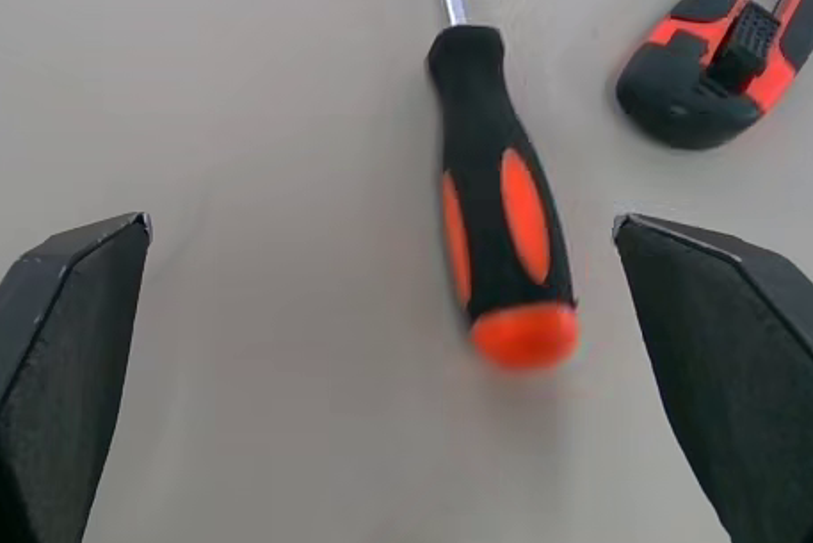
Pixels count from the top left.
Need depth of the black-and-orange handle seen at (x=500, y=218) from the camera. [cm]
14.9 centimetres

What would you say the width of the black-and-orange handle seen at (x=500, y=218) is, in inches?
0.9 inches

